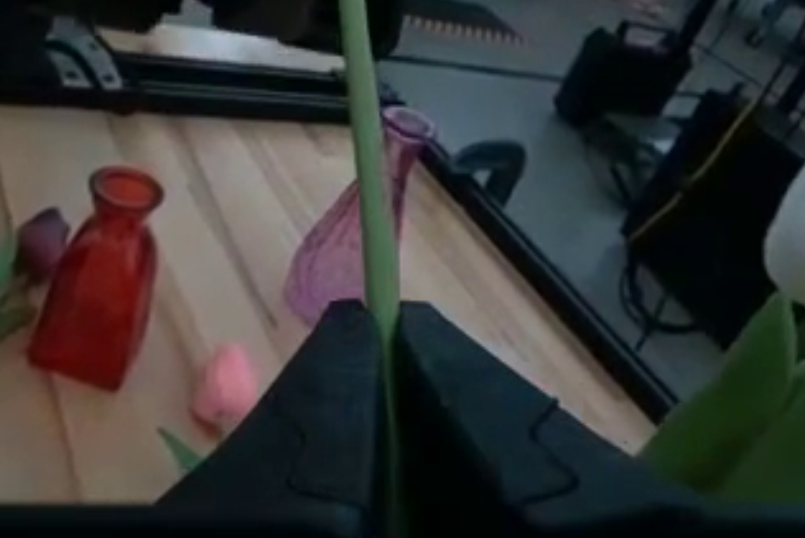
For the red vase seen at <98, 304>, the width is 1.8 in.
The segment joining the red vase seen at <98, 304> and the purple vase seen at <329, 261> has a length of 6.3 in.
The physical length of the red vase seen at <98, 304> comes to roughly 4.5 in.
